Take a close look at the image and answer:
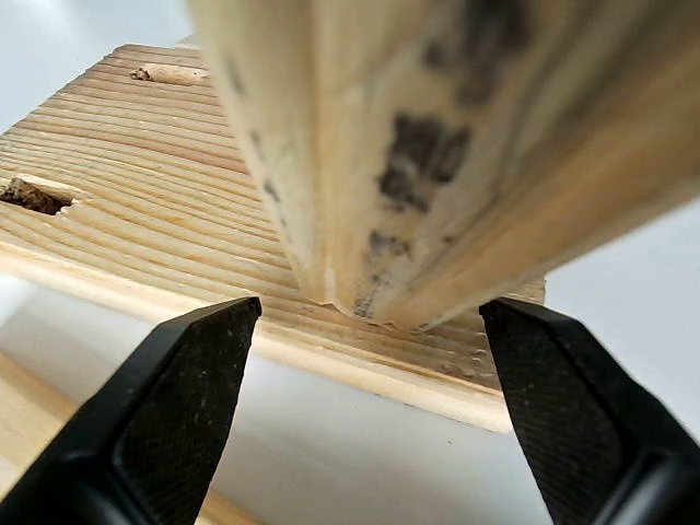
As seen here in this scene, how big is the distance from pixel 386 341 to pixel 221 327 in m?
0.048

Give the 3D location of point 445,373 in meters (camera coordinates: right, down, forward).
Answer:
(0.025, 0.026, 0.096)

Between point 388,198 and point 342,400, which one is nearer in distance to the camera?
point 388,198

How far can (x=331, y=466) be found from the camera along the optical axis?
0.113 metres

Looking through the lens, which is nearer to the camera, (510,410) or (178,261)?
(510,410)

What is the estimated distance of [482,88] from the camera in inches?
1.50

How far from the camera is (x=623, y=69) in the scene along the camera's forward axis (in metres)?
0.034

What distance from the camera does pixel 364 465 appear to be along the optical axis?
114 mm

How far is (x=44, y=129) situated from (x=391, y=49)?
198 millimetres

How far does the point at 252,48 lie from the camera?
45mm

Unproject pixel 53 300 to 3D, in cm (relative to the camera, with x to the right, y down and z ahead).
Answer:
(-13.8, 0.8, 15.0)

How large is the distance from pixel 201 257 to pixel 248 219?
24mm

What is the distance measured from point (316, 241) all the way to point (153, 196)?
0.329 ft

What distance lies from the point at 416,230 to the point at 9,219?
15.9cm

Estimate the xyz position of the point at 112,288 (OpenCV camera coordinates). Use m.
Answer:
(-0.095, 0.002, 0.127)

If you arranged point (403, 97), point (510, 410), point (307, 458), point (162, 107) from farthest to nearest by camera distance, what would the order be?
point (162, 107) > point (307, 458) > point (510, 410) > point (403, 97)

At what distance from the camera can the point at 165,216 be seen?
135mm

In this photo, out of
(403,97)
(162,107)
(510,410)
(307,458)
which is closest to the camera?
(403,97)

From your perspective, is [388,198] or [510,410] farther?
[510,410]

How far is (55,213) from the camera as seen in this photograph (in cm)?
13.2

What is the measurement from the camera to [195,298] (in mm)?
115

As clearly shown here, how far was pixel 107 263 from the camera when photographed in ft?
0.405

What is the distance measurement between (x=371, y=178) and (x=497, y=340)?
0.179 feet
